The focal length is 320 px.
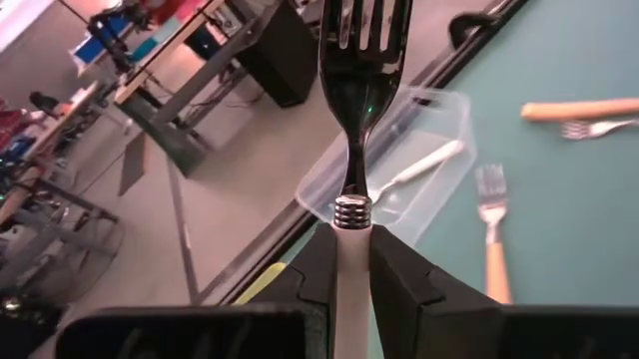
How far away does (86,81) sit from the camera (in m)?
4.74

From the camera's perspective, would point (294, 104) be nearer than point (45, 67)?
Yes

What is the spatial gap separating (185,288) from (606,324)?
2.23m

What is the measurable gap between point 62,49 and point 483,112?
5837 mm

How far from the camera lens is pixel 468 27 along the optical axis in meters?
0.49

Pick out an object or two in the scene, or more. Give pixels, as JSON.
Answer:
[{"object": "clear tray", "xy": [419, 130]}]

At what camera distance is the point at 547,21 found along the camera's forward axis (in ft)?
1.42

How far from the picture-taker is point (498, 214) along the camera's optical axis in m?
0.33

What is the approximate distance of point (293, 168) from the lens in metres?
2.07

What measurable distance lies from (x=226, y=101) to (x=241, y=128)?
2.389ft

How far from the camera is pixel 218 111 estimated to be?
3.31 metres

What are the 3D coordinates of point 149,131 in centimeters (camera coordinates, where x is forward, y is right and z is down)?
(259.7, -139.8, -41.5)

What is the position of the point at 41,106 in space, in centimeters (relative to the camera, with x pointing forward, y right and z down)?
(469.2, -412.1, -112.0)

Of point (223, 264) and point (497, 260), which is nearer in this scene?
point (497, 260)

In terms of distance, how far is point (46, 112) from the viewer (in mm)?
4759

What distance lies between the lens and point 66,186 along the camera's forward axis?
4986 mm

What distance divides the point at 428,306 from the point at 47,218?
11.170 feet

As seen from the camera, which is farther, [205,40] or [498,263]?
[205,40]
